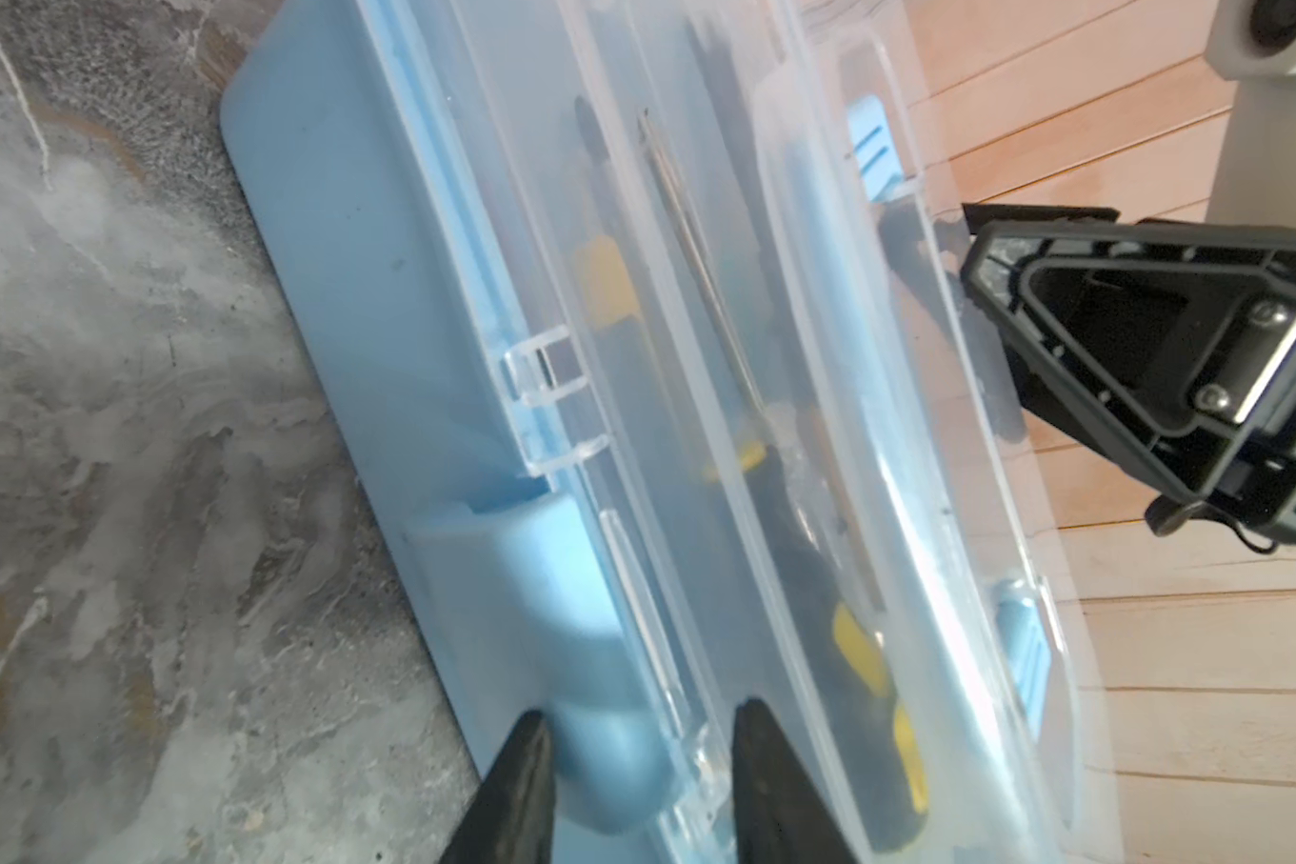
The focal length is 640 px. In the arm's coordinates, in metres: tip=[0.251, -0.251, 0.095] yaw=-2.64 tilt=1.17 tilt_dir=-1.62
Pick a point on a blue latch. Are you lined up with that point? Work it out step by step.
Blue latch: pixel (588, 653)
Going straight down, the gripper lands at: (333, 731)
Gap right in the image: about -0.001 m
Gap up in the image: about 0.012 m
Image right, in the arm's axes = (cos(yaw), sin(yaw)) = (cos(-2.64), sin(-2.64)) = (-0.877, -0.481)
Image up, in the arm's axes = (-sin(yaw), cos(yaw)) = (0.481, -0.877)
Move = gap right * image right + gap up * image up = -0.001 * (-0.877, -0.481) + 0.012 * (0.481, -0.877) = (0.007, -0.010) m
New position = tip + move = (0.251, -0.251) + (0.007, -0.010) = (0.258, -0.261) m
Distance to move = sqrt(0.007^2 + (-0.010)^2) = 0.012 m
Lined up (within 0.02 m)? 0.012 < 0.02, so yes
